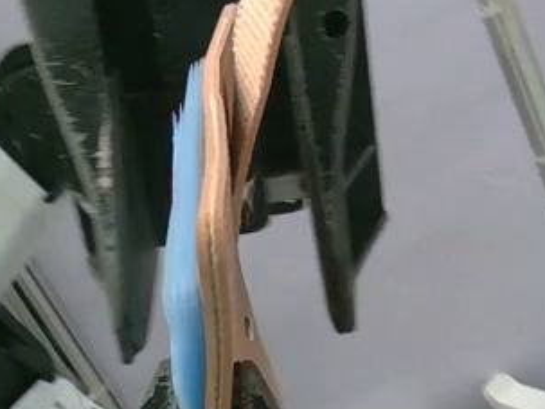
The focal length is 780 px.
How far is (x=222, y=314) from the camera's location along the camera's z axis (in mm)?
110

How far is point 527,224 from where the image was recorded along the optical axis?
700 millimetres

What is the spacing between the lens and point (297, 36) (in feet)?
0.69

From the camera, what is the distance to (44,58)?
21.0cm

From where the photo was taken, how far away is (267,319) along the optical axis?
76.7cm

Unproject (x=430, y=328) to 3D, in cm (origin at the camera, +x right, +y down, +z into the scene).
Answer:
(15.0, 11.9, 74.5)

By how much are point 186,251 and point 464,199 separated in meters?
0.62

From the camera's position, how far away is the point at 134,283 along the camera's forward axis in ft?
0.63

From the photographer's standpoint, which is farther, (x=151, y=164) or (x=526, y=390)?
(x=526, y=390)

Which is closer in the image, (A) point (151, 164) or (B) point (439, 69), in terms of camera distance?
(A) point (151, 164)

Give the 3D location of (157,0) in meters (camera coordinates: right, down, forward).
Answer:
(-0.034, -0.058, 0.229)

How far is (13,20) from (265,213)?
0.53m

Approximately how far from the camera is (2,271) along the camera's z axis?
0.41 m

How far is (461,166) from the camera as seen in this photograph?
69.3 centimetres

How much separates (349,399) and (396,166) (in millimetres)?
246

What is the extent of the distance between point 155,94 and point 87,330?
59.7 centimetres

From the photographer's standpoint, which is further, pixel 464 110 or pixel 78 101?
pixel 464 110

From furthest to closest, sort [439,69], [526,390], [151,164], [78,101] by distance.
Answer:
[526,390], [439,69], [151,164], [78,101]

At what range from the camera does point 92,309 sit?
78.3cm

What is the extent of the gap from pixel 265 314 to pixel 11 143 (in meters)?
0.45

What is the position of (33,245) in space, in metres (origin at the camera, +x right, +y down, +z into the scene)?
(-0.126, 0.022, 0.403)

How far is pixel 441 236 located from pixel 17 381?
40.4 centimetres

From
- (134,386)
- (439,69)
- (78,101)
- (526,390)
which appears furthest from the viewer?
(134,386)
